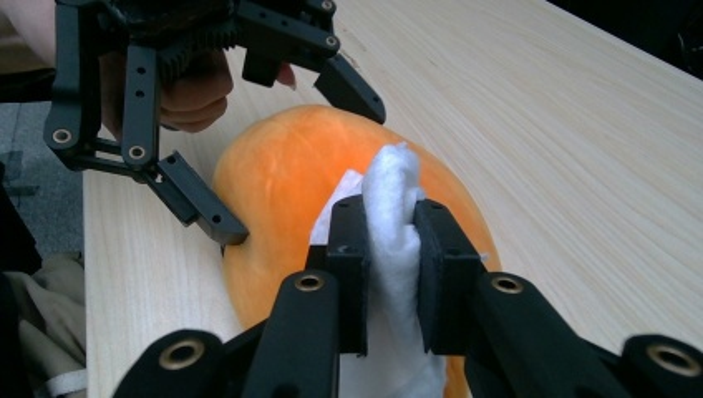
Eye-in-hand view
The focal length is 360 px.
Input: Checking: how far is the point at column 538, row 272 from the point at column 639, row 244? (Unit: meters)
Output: 0.08 meters
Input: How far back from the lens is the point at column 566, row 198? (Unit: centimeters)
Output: 27 centimeters
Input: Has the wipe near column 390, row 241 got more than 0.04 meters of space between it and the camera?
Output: Yes
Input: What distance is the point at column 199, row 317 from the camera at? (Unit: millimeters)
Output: 203 millimeters
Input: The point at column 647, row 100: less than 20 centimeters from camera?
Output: No
